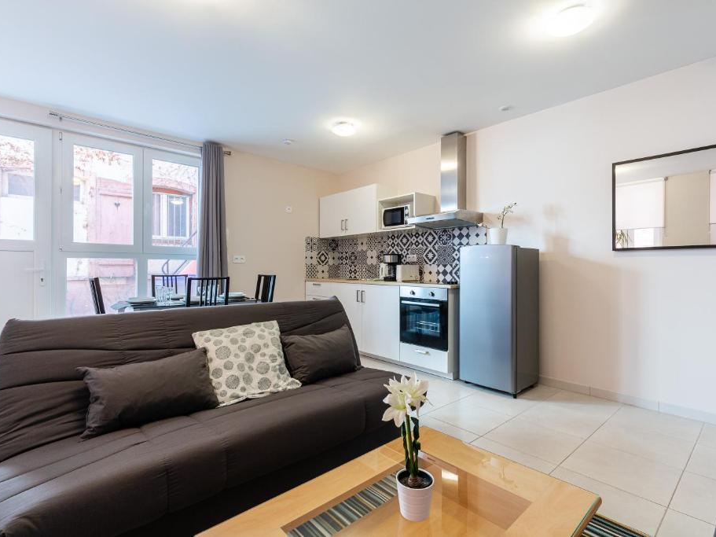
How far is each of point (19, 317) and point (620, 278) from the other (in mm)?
5604

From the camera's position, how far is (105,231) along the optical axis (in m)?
3.85

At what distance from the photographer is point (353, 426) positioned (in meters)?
1.84

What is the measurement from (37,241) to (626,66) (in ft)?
17.6

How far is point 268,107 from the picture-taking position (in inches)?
136

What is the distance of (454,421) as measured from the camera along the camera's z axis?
263cm

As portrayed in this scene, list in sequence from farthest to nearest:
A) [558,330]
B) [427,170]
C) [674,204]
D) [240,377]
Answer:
[427,170] > [558,330] > [674,204] > [240,377]

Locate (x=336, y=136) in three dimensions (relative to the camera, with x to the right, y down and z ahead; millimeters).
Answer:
(-249, -1535, 4181)

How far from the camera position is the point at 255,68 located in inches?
109

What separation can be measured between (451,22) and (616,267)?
236cm

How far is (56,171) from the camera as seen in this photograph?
11.7 ft

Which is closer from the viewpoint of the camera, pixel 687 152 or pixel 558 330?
pixel 687 152

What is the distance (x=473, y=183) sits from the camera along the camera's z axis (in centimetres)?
405

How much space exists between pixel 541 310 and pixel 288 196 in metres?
3.61

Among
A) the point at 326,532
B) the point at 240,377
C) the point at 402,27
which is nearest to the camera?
the point at 326,532

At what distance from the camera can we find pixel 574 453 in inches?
86.3

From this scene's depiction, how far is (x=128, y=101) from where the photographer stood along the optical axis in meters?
3.33

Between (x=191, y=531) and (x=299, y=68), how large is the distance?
2916mm

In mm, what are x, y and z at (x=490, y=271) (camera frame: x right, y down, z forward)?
(1195, 30, 3275)

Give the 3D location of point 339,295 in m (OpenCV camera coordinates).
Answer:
(-0.26, 0.37, 4.94)

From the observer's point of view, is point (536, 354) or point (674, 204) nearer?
point (674, 204)

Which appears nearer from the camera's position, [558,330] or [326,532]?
[326,532]

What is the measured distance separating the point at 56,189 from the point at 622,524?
16.4ft
